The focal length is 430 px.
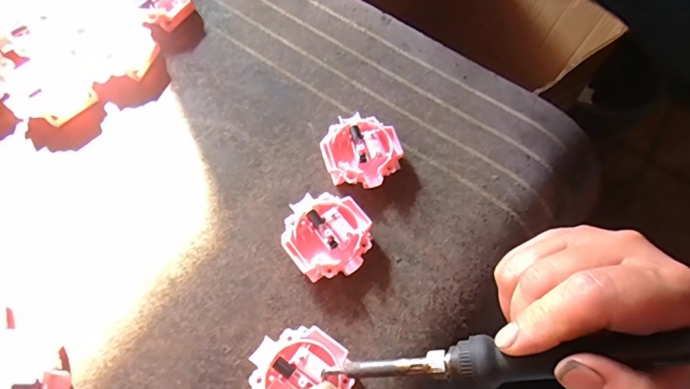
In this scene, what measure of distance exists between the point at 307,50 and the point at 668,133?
1.155 metres

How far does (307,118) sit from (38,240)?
19.0cm

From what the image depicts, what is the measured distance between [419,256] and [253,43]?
213 millimetres

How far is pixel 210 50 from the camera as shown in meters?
0.344

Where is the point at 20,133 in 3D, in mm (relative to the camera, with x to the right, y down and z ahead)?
(-225, -42, 301)

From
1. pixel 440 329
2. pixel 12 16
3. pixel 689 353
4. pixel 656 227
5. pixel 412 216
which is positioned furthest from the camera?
pixel 656 227

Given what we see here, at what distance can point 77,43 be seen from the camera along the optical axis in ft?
1.060

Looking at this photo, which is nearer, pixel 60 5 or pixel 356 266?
pixel 356 266

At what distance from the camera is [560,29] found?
0.714 metres

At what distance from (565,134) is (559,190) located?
45 mm

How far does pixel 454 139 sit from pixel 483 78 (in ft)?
0.218

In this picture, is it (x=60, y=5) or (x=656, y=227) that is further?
(x=656, y=227)

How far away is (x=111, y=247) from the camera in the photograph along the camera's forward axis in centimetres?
27.0

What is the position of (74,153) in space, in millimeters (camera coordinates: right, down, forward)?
(-184, -28, 296)

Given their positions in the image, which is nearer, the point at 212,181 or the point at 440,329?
the point at 440,329

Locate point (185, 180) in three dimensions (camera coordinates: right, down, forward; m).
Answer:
(-0.107, -0.010, 0.292)

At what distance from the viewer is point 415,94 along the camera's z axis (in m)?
0.333

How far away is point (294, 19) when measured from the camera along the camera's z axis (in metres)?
0.361

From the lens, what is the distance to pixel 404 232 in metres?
0.282

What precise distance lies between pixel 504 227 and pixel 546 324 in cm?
12.1

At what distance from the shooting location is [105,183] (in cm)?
29.0

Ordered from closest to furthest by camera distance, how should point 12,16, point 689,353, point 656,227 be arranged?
point 689,353
point 12,16
point 656,227

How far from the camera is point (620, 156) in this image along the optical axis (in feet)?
3.623
